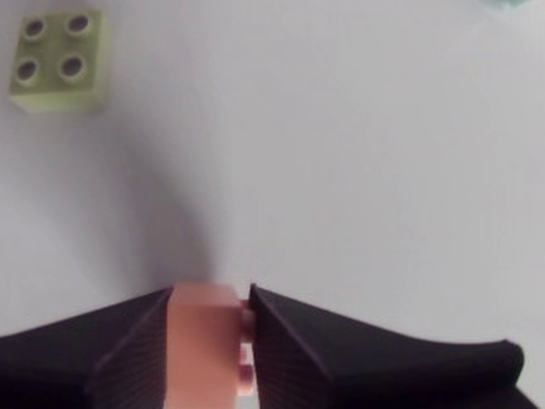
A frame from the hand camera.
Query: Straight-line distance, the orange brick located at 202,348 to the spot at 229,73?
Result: 9.4 centimeters
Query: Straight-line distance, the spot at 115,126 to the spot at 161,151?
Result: 1.9 centimeters
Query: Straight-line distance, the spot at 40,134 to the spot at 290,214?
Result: 9.4 centimeters
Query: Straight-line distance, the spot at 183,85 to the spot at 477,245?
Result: 14.0 centimeters
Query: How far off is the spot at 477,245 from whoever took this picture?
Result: 15.0 centimeters
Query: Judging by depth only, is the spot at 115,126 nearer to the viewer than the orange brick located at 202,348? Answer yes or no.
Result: No
